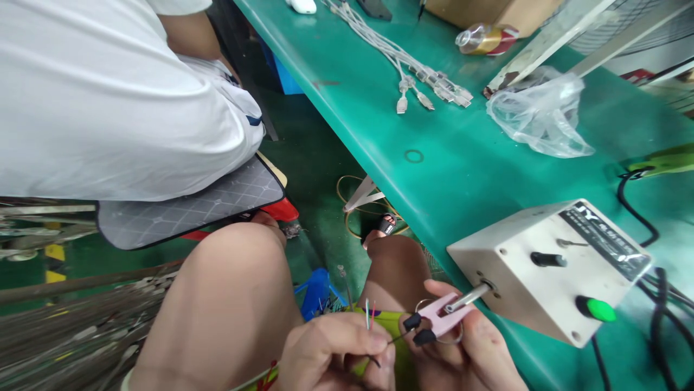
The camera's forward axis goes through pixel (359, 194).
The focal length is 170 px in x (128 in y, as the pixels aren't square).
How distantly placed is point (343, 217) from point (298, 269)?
0.402 metres

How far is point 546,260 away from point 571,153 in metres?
0.322

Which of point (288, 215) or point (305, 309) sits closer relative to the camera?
point (305, 309)

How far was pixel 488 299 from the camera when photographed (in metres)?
0.165

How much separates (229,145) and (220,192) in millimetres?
174

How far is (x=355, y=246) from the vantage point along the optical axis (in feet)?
3.050

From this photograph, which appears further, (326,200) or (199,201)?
(326,200)

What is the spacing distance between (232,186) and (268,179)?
0.084 m

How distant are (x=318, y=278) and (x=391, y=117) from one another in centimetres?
77.8

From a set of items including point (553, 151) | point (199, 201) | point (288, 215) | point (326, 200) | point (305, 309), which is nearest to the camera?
point (553, 151)

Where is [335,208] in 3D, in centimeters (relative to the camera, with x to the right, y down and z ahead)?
(-14.5, 11.1, 100.9)

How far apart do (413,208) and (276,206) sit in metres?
0.683

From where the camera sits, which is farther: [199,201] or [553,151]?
[199,201]

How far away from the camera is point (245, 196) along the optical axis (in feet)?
1.395

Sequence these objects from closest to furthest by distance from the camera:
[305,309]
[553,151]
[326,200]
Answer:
[553,151] < [305,309] < [326,200]

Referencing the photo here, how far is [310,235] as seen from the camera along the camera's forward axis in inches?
35.94

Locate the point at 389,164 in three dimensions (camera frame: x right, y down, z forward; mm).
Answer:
(39, -53, 228)

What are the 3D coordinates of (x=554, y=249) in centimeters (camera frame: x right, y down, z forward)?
(16.8, 6.4, 14.6)

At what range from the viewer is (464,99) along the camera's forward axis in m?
0.327

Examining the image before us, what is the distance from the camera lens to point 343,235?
939mm

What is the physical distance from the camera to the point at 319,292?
563mm

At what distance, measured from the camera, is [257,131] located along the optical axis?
1.387ft

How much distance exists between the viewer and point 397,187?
0.213m
